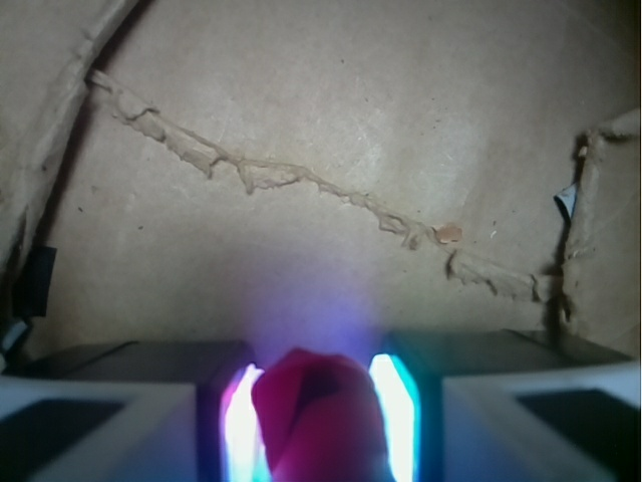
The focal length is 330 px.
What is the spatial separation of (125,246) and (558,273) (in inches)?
3.51

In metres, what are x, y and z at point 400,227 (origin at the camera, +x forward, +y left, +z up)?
(0.066, -0.019, 0.004)

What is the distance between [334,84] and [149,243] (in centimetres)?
4.7

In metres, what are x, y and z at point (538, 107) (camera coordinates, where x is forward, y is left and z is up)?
(0.067, -0.050, 0.030)

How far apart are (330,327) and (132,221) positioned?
0.043 m

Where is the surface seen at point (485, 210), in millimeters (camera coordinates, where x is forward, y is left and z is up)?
(67, -37, 7)

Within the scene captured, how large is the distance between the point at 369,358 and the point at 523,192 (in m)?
0.048

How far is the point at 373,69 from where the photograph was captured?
6.4 centimetres

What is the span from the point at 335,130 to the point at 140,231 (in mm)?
42

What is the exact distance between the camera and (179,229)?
0.062 meters

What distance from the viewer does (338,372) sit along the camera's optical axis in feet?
0.215

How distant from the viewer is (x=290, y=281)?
2.54 inches

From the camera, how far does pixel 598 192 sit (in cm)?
6.7

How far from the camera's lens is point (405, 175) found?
0.066 m

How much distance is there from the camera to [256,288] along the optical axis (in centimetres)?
6.4

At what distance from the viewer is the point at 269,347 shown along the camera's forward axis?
6.5cm

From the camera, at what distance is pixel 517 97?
6.7 centimetres

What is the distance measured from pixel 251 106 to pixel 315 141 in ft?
0.045
